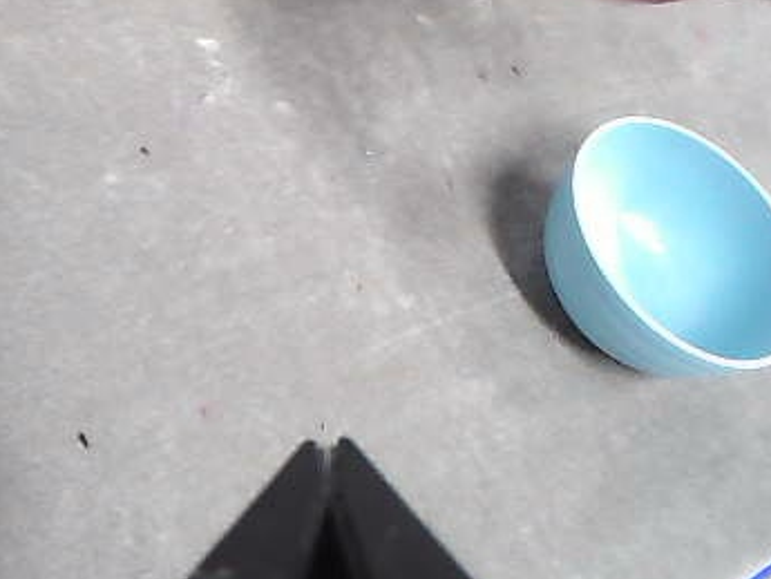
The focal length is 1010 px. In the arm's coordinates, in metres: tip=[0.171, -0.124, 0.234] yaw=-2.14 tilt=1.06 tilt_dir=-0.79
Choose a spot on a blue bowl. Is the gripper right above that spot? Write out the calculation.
Blue bowl: at (682, 244)
Spot straight below the gripper: below the image
Error right in the image ≈ 0.259 m
Error up in the image ≈ 0.241 m
Image right, in the arm's axes = (cos(yaw), sin(yaw)) = (cos(-2.14), sin(-2.14)) = (-0.539, -0.842)
Image up, in the arm's axes = (-sin(yaw), cos(yaw)) = (0.842, -0.539)
Move = error right × image right + error up × image up = 0.259 × (-0.539, -0.842) + 0.241 × (0.842, -0.539) = (0.063, -0.348) m
Target = tip + move = (0.171, -0.124) + (0.063, -0.348) = (0.234, -0.472) m
Length of the move = √(0.063² + (-0.348)²) = 0.354 m
Lined up (within 0.02 m)? 0.354 ≥ 0.02, so no
